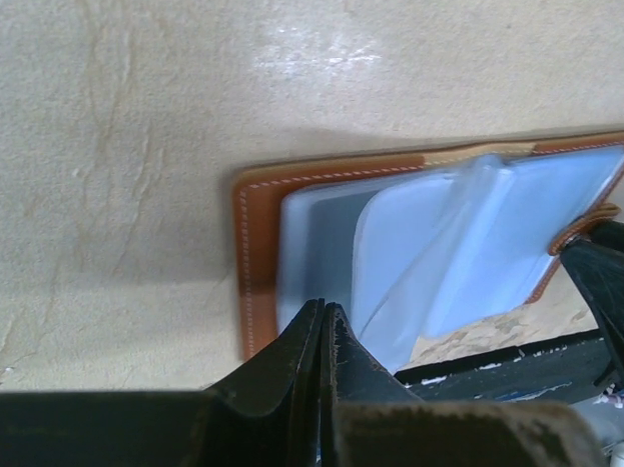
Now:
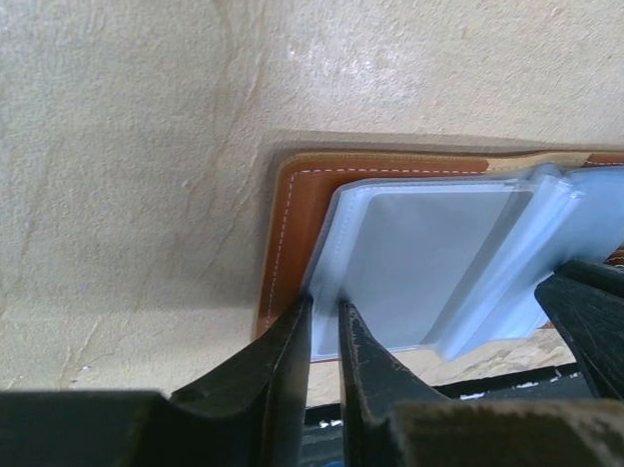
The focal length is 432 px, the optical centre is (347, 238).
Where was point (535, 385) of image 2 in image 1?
[498, 366]
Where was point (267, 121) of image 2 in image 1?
[152, 104]
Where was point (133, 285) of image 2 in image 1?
[43, 280]
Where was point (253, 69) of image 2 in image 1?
[124, 50]
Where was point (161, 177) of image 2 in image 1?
[48, 166]
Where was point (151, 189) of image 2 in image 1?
[40, 179]
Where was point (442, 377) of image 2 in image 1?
[399, 362]
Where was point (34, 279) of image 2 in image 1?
out of view
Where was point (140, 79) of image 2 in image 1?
[0, 63]
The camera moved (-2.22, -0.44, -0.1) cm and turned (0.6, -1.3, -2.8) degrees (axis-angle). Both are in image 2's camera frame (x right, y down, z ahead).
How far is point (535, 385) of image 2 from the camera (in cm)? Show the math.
Match in image 1: (498, 366)
Lens distortion: small
Corrected for the turn = (498, 366) rotated by (-0.6, 1.3, 2.8) degrees = (503, 380)
Disparity in x = 503 − 535 = -32 px
Pixels from centre = 503 − 347 = 156 px
Depth = (focal length × move right − pixels from centre × move ahead) / disparity = (432 × (-2.22) − 156 × (-0.1)) / (-32) = (-959.04 − (-15.6)) / (-32) = -943.44 / (-32) = 29.5 cm
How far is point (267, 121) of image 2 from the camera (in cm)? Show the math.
Match in image 1: (152, 104)
Lens distortion: small
Corrected for the turn = (152, 104) rotated by (-0.6, 1.3, 2.8) degrees = (171, 101)
Disparity in x = 171 − 267 = -96 px
Pixels from centre = 171 − 347 = -176 px
Depth = (focal length × move right − pixels from centre × move ahead) / disparity = (432 × (-2.22) − (-176) × (-0.1)) / (-96) = (-959.04 − 17.6) / (-96) = -976.64 / (-96) = 10.2 cm
